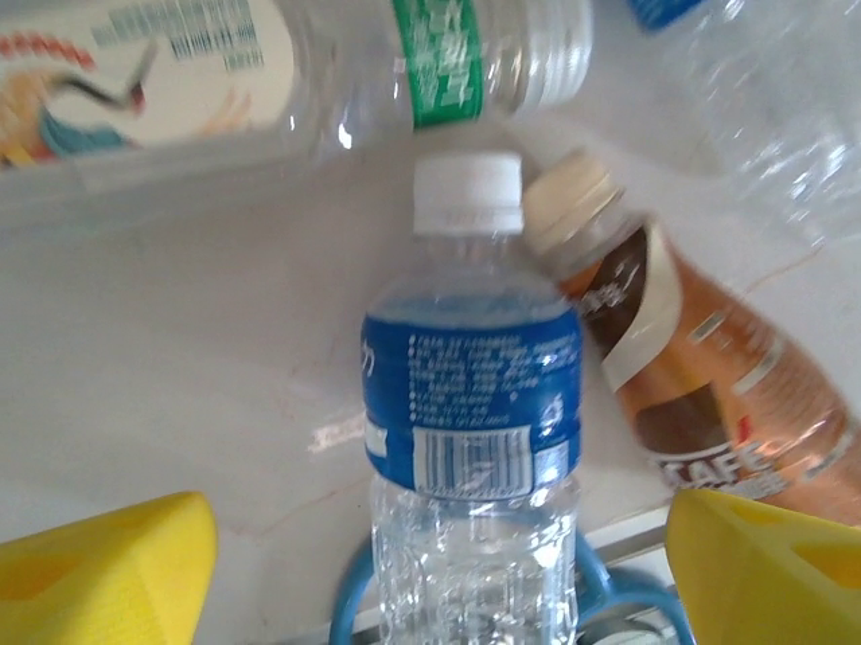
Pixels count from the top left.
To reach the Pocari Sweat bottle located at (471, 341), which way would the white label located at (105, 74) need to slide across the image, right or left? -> right
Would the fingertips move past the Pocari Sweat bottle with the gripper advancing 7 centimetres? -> yes
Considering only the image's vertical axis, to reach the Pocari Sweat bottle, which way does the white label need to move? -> down
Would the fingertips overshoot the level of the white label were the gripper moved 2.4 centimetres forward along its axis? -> no
